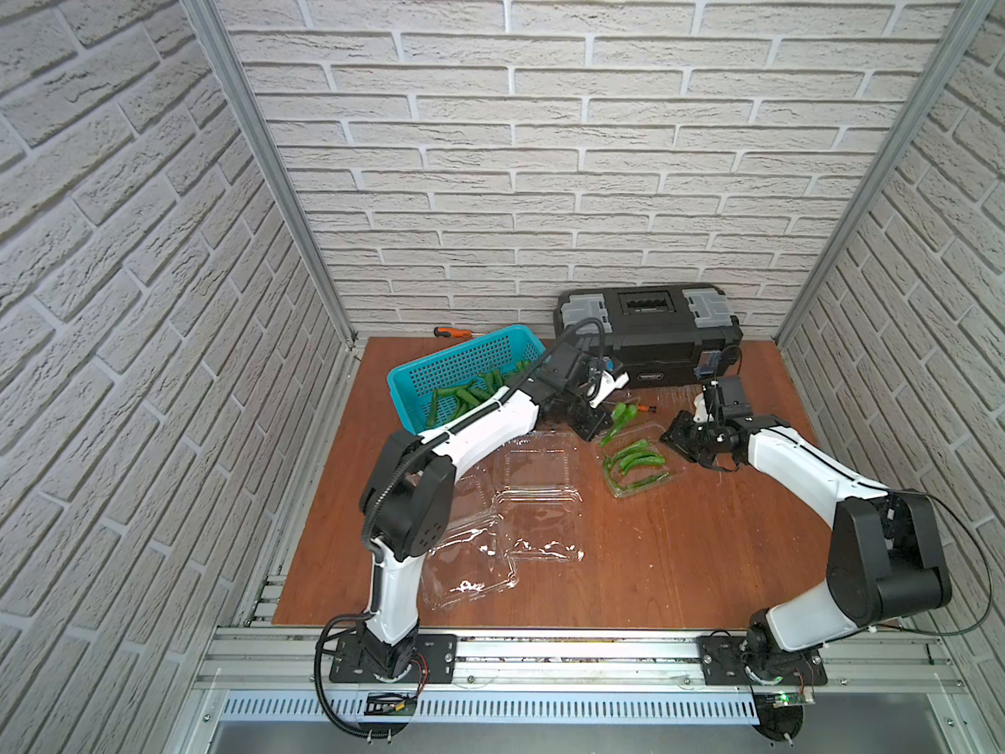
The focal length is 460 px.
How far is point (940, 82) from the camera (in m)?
0.770
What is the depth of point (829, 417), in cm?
107.4
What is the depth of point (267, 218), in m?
0.907
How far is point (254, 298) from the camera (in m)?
0.867
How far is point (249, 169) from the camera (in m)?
0.852
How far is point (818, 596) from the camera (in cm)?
55.0
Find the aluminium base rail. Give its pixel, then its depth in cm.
(497, 678), 74.3 cm
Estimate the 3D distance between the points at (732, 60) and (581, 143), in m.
0.283
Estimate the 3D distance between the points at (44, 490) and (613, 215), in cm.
99.4
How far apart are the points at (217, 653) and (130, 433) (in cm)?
42.9
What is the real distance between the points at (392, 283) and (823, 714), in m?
1.209
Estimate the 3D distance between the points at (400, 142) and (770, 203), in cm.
77.7
